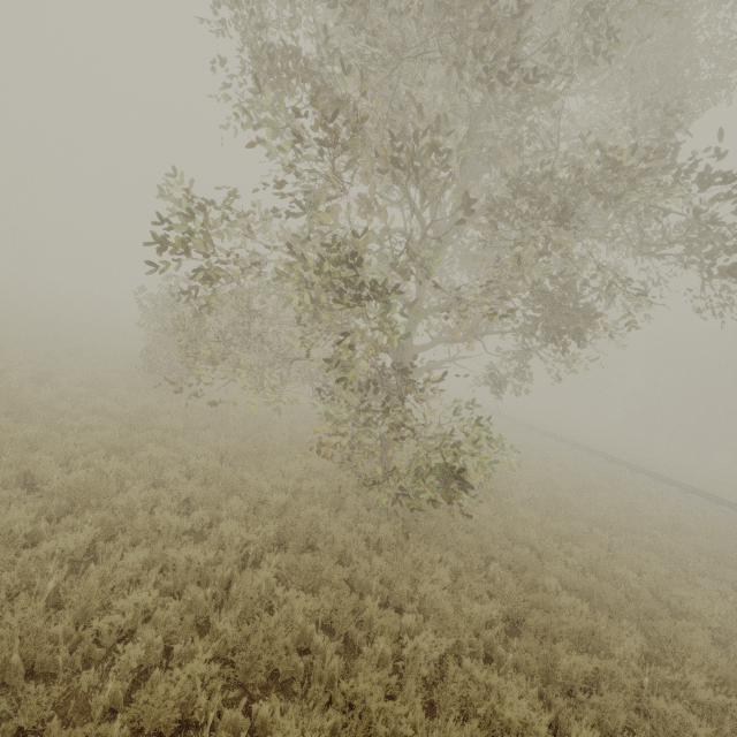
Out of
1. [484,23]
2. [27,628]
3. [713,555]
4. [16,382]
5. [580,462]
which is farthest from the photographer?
[580,462]

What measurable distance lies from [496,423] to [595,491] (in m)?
12.7

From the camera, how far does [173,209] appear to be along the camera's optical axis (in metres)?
5.99

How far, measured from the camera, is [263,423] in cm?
1248

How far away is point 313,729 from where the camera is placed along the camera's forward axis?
372 cm

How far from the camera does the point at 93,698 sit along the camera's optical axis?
3578mm

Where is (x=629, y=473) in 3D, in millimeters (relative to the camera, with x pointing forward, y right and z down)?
(21422, 15163, 6125)

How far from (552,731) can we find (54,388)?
14.3 metres

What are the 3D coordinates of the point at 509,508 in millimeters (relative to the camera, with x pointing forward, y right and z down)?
(10805, 4136, 4102)

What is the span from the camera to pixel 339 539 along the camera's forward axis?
6703 mm

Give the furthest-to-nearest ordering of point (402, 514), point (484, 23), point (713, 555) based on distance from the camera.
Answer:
point (713, 555)
point (402, 514)
point (484, 23)

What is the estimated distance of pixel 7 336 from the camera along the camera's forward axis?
16.2 meters

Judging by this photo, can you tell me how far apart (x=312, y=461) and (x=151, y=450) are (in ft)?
12.9

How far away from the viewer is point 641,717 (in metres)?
5.04

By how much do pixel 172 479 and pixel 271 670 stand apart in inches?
179

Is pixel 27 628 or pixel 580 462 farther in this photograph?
pixel 580 462

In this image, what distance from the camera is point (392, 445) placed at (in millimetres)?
6852

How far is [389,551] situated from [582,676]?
12.2 ft

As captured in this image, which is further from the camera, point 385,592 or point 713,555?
point 713,555

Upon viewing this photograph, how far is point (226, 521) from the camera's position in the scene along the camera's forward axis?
683cm

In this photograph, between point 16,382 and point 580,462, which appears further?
point 580,462

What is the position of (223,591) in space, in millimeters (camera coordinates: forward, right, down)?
(5465, -2143, 3305)
